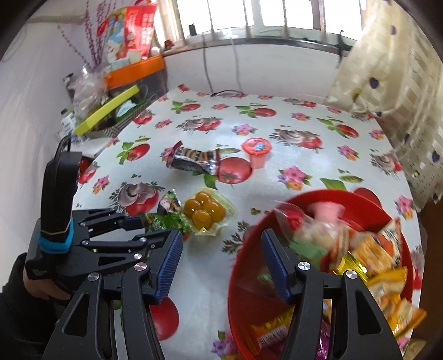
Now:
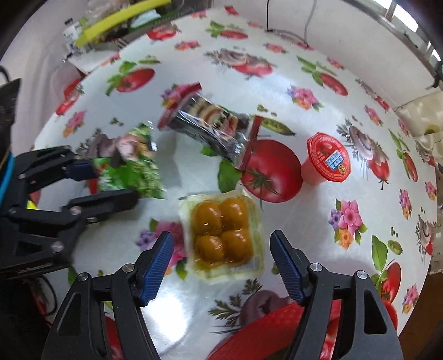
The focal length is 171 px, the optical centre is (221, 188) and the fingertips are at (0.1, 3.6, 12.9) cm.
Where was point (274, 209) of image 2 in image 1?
[240, 186]
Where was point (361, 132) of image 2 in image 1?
[289, 131]
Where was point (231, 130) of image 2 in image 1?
[205, 159]
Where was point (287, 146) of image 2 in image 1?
[238, 157]
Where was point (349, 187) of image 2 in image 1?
[287, 161]
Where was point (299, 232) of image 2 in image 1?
[260, 191]
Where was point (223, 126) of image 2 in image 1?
[200, 158]
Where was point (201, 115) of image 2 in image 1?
[186, 155]
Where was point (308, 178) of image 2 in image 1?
[255, 166]
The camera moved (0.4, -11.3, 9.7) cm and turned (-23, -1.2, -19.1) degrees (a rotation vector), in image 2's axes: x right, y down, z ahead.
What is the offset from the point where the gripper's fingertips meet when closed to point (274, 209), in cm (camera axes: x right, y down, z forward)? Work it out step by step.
In image 1: (240, 186)
Lens distortion: small
Corrected for the turn = (240, 186) rotated by (23, 1.2, 19.1) degrees = (257, 122)
Shift in y = 122 − 209 = -87 px
Pixels from centre = 122 − 188 = -66 px
Depth = (focal length × move down − pixels from centre × move ahead) / shift = (171 × (-11.3) − (-66) × 9.7) / (-87) = (-1932.3 − (-640.2)) / (-87) = -1292.1 / (-87) = 14.9 cm
Right of the camera ≈ 4.8 cm
Down from the camera ≈ 1.9 cm
From the fingertips = (right, down, depth) − fingertips = (4.8, 1.9, 14.9) − (0.1, 3.6, 12.9) = (4.7, -1.7, 2.0) cm
Would the fingertips close on that exact spot? no
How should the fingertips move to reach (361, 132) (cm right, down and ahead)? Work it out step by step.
In image 1: (289, 131)
Lens distortion: too large to triangulate
Estimated depth ≈ 18.6 cm
Right of the camera ≈ 21.6 cm
Down from the camera ≈ -8.6 cm
From the fingertips = (right, down, depth) − fingertips = (21.6, -8.6, 18.6) − (0.1, 3.6, 12.9) = (21.5, -12.2, 5.7) cm
Would the fingertips close on that exact spot? no
